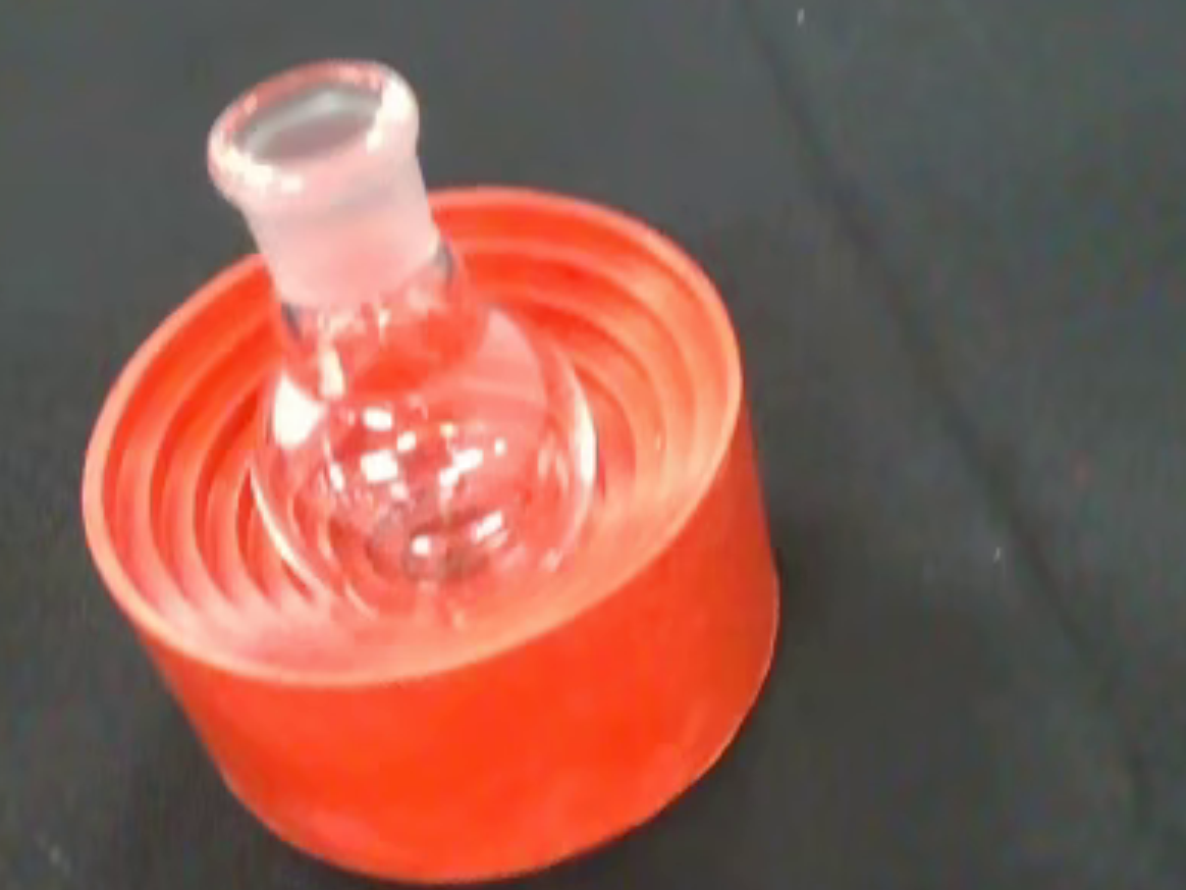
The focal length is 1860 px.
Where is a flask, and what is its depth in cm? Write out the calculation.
Pixel: (426, 454)
Endpoints: (224, 112), (501, 595)
Apparent span = √((501 - 224)² + (595 - 112)²) = 557 px
True span ≈ 7.5 cm
Depth = focal length · true span / apparent span = 1860 · 7.5 / 557 = 25.0 cm
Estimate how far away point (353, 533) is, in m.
0.259
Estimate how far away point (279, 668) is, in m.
0.236
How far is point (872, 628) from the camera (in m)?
0.282
